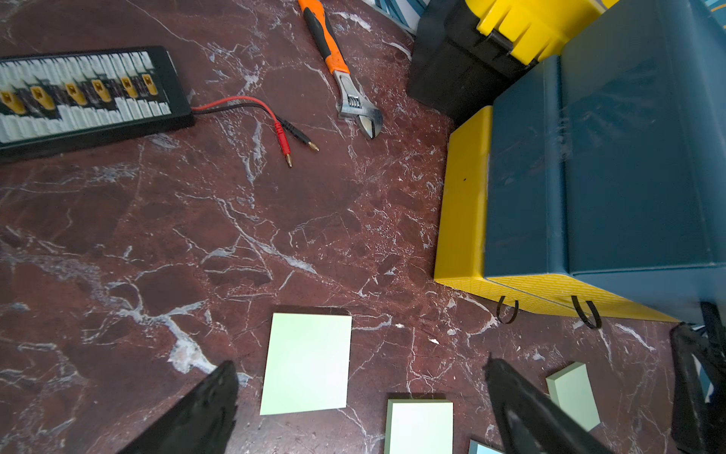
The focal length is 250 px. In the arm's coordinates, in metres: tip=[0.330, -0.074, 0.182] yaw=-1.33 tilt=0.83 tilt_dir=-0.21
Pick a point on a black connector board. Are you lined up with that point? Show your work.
Black connector board: at (76, 100)
Where the gripper would land if it went straight down: (287, 327)
Error right in the image ≈ -0.176 m
Error up in the image ≈ 0.167 m
Image right, in the arm's axes = (cos(yaw), sin(yaw)) = (cos(-1.33), sin(-1.33)) = (0.238, -0.971)
Image up, in the arm's axes = (-sin(yaw), cos(yaw)) = (0.971, 0.238)
Move = error right * image right + error up * image up = -0.176 * (0.238, -0.971) + 0.167 * (0.971, 0.238) = (0.120, 0.211) m
Target = tip + move = (0.330, -0.074) + (0.120, 0.211) = (0.450, 0.137) m
Length of the move = sqrt(0.120^2 + 0.211^2) = 0.243 m
Lined up (within 0.02 m)? 0.243 >= 0.02, so no
